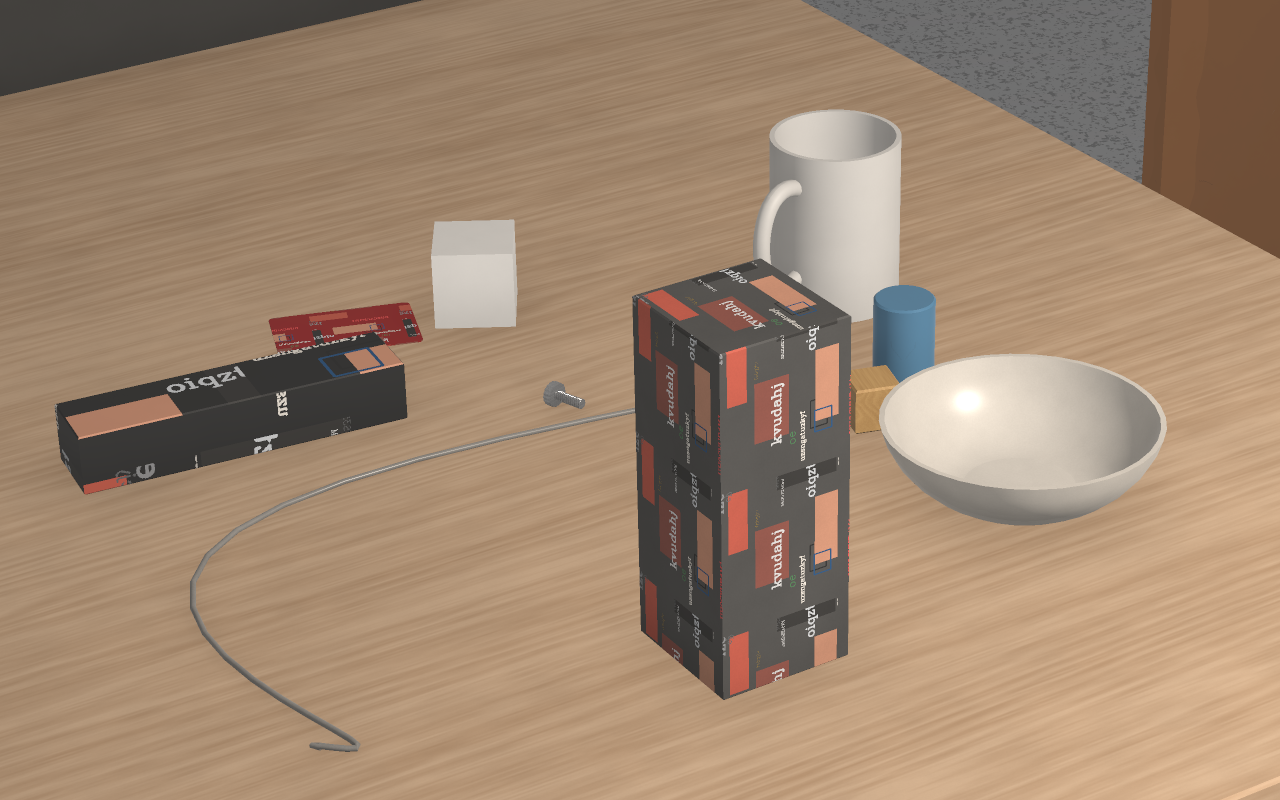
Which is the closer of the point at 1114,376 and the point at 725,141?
the point at 1114,376

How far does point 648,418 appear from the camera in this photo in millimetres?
1545

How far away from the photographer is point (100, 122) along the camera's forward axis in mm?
2211

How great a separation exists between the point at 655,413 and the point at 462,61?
2.654 ft

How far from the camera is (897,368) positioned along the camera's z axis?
1.83 metres

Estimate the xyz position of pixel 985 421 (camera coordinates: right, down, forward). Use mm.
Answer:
(191, 12, 1770)

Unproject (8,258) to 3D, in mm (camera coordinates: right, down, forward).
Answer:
(-398, -89, 2020)

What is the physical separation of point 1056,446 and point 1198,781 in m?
0.31

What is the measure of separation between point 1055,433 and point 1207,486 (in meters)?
0.09

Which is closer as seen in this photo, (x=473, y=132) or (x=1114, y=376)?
(x=1114, y=376)

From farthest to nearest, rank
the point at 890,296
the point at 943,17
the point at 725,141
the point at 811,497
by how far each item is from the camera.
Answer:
1. the point at 943,17
2. the point at 725,141
3. the point at 890,296
4. the point at 811,497

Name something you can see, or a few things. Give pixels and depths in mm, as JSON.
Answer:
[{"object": "mug", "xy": [834, 206], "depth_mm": 1878}]

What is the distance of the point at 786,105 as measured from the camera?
2210 millimetres

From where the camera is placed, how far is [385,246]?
202.3 cm

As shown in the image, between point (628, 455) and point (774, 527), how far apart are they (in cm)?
25.9

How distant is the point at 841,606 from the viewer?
1.57 m

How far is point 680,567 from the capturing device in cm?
155.7

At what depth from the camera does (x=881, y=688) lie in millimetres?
1563
